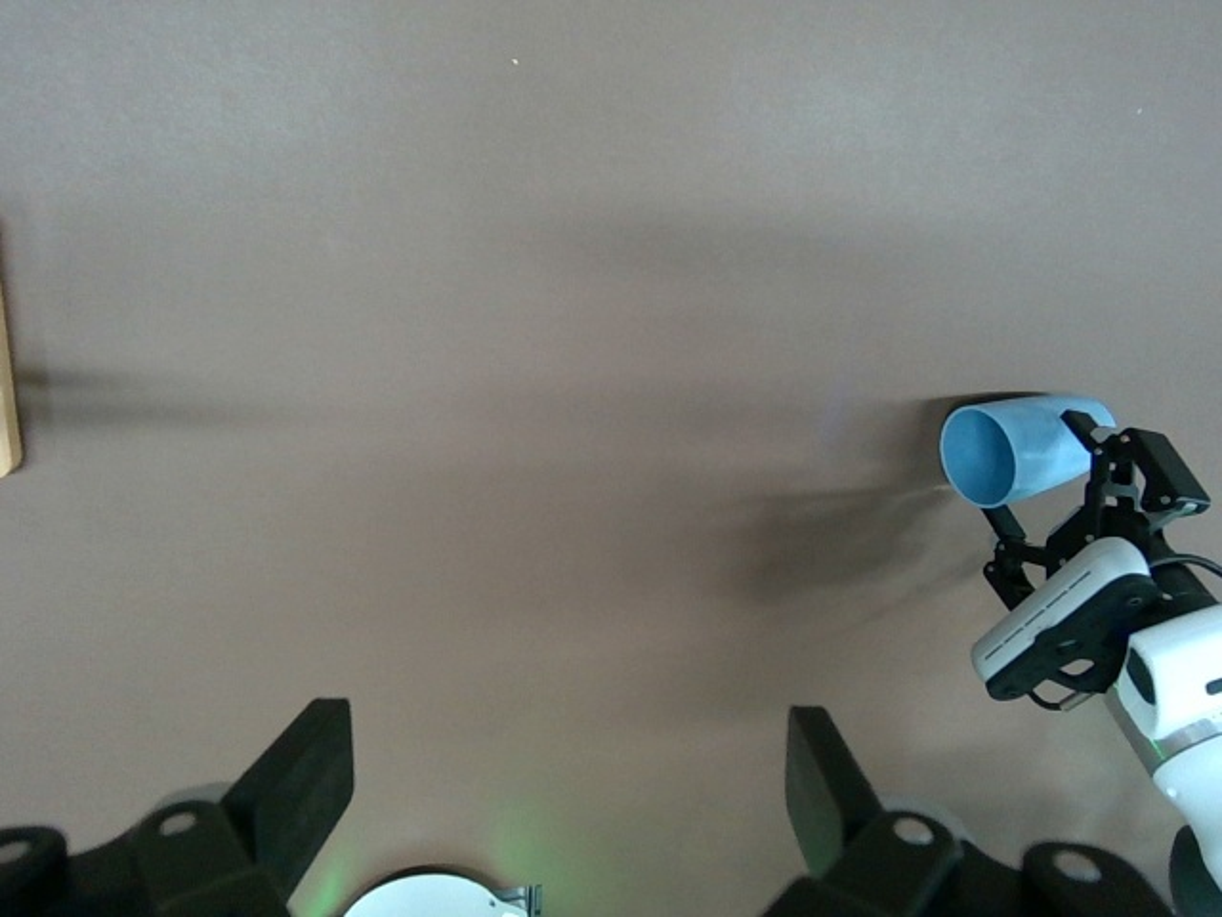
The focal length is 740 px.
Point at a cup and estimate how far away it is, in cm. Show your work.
Pixel: (1011, 451)
Opposite edges: (1020, 398), (1037, 494)
Size in pixels = √((1037 − 1020)² + (494 − 398)²) = 97 px
Real size ≈ 7.0 cm
Distance from the camera = focal length × real size / size in pixels = 740 × 7.0 / 97 = 53.4 cm
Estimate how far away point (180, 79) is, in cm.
39.5
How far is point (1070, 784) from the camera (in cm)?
78.9
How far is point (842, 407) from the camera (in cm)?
55.6
